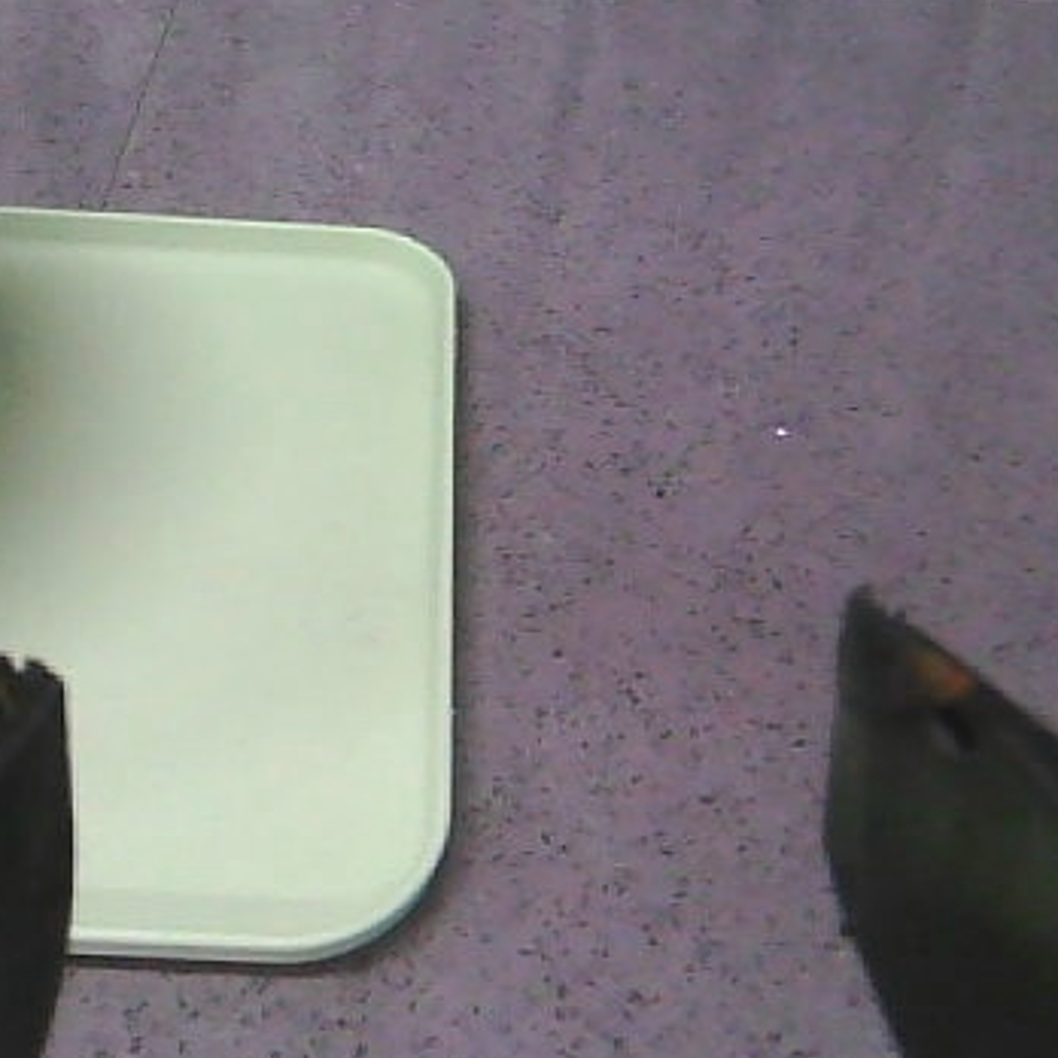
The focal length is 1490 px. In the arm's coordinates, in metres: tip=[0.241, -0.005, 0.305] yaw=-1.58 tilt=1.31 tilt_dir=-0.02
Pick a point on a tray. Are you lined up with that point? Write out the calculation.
Tray: pixel (138, 451)
Going straight down, the gripper lands: below the image
Gap right in the image ~ -0.079 m
Gap up in the image ~ 0.254 m
Image right, in the arm's axes = (cos(yaw), sin(yaw)) = (cos(-1.58), sin(-1.58)) = (-0.009, -1.000)
Image up, in the arm's axes = (-sin(yaw), cos(yaw)) = (1.000, -0.009)
Move = gap right * image right + gap up * image up = -0.079 * (-0.009, -1.000) + 0.254 * (1.000, -0.009) = (0.255, 0.077) m
Goal = tip + move = (0.241, -0.005) + (0.255, 0.077) = (0.496, 0.072) m
Length of the move = sqrt(0.255**2 + 0.077**2) = 0.266 m
Lined up (within 0.02 m)? 0.266 >= 0.02, so no
